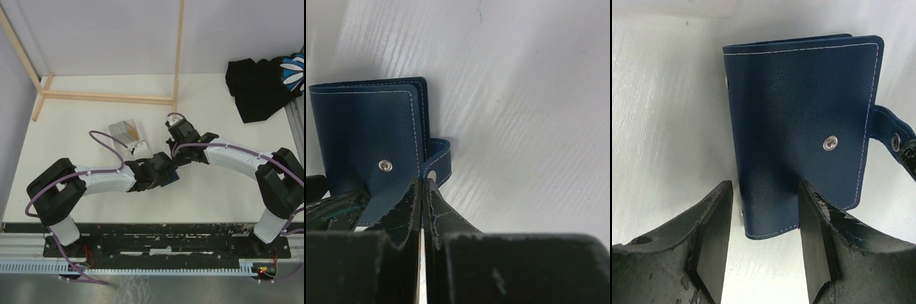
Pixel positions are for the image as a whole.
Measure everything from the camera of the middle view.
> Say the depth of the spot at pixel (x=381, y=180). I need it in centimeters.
18 centimeters.
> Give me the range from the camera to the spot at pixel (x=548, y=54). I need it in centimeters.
17 centimeters.
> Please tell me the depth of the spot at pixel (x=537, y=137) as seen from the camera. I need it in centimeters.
19 centimeters.
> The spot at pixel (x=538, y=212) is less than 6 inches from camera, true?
No.
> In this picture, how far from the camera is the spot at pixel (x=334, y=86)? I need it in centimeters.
17 centimeters.
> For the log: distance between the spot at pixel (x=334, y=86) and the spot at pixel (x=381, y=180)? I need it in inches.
3 inches.
